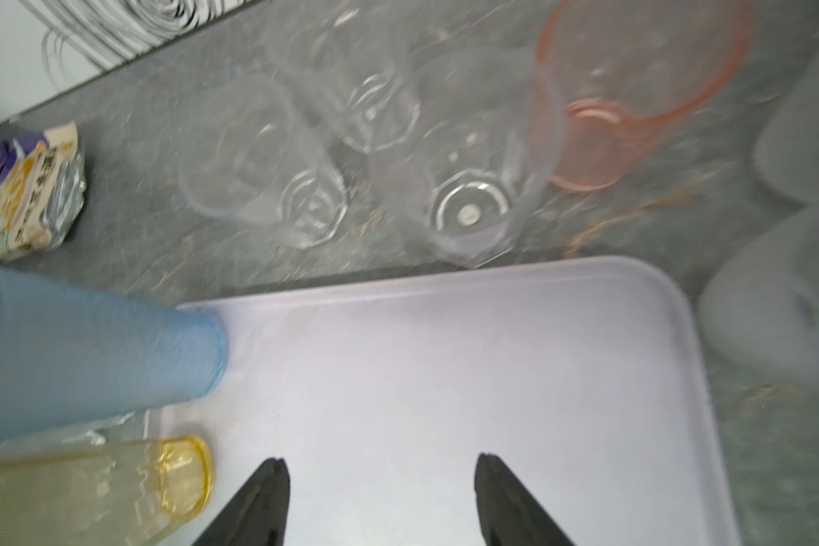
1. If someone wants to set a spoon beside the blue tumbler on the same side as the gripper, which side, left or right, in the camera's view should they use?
right
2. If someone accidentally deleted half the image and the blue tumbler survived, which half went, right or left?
right
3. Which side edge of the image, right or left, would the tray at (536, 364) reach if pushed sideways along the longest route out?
left
